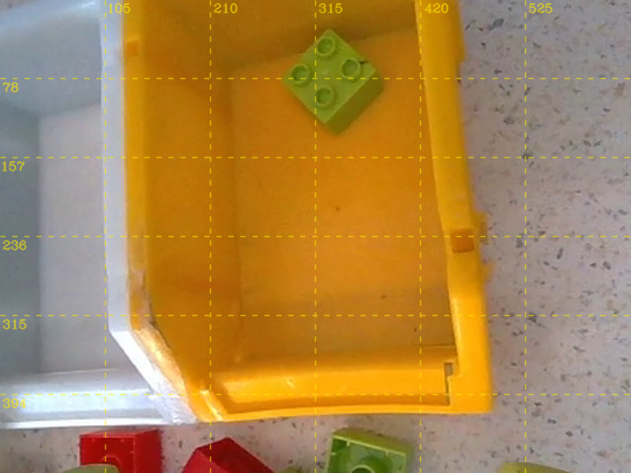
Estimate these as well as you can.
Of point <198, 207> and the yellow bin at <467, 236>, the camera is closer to the yellow bin at <467, 236>.
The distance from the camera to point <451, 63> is 19.4 centimeters.
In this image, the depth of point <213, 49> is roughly 28.0 centimeters.
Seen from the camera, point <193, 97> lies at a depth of 26.1 centimeters.
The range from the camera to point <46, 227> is 32.5 centimeters.
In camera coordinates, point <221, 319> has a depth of 25.5 centimeters.
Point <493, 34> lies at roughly 26.8 centimeters from the camera.
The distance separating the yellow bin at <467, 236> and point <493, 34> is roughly 12.8 centimeters.
